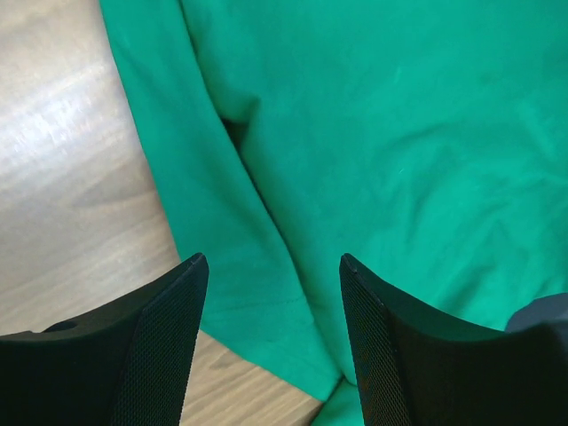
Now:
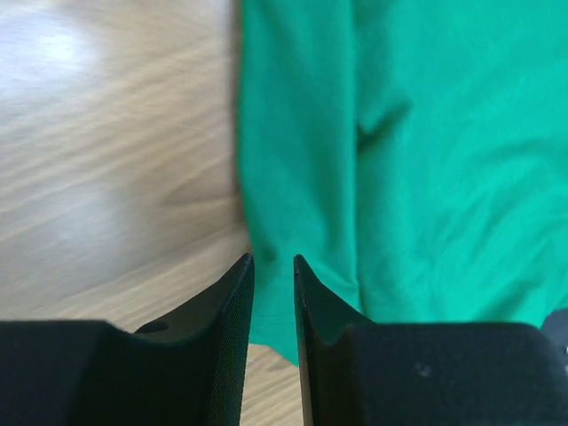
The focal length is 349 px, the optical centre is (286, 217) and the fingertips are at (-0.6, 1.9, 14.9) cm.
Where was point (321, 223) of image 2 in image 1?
[232, 216]
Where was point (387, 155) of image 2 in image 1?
[264, 143]
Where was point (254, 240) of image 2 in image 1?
[173, 231]
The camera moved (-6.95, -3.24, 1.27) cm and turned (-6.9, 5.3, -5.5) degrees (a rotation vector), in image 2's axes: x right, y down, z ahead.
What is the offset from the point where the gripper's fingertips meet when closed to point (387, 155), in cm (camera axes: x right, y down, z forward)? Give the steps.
Same point in image 1: (264, 143)
Lens distortion: small
With the camera's turn undone = (264, 143) rotated by (6.9, -5.3, 5.5) degrees = (240, 93)
Parallax in x = 240 - 387 = -147 px
Pixels from centre = 240 - 286 = -46 px
Depth = (focal length · move right - pixels from centre · move ahead) / parallax = (349 · (-6.95) - (-46) · 1.27) / (-147) = (-2425.55 - (-58.42)) / (-147) = -2367.13 / (-147) = 16.1 cm
Right of the camera = (x - centre x) · depth / focal length = (387 - 286) · 16.1 / 349 = 4.7 cm
Down from the camera = (y - centre y) · depth / focal length = (155 - 217) · 16.1 / 349 = -2.9 cm
Offset = (right, down, depth) - fingertips = (4.7, -2.9, 16.1) - (-0.6, 1.9, 14.9) = (5.3, -4.8, 1.2) cm
Between the fingers? no
